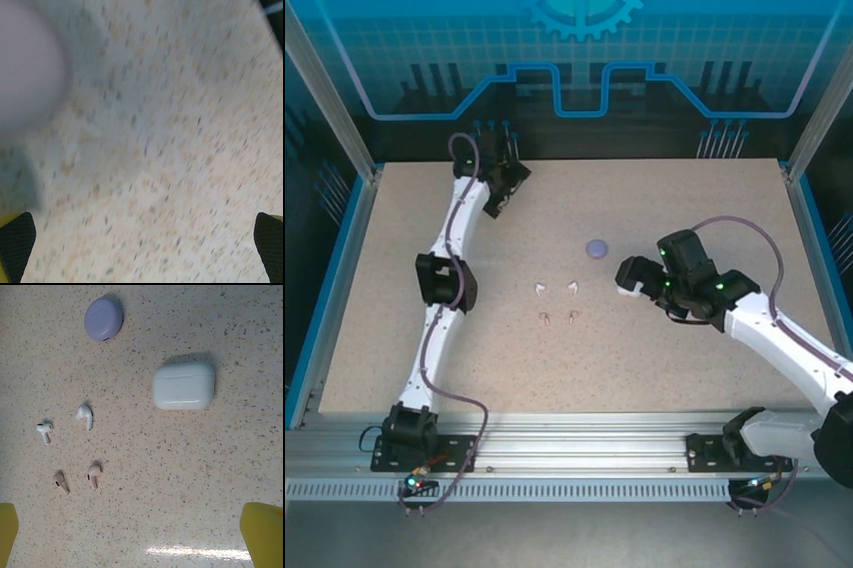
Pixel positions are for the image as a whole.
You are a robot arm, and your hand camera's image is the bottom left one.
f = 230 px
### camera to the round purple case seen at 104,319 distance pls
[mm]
261 mm

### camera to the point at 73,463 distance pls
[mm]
307 mm

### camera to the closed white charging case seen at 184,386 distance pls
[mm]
217 mm

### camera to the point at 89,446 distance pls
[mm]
295 mm

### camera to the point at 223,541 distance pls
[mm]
220 mm

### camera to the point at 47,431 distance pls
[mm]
323 mm

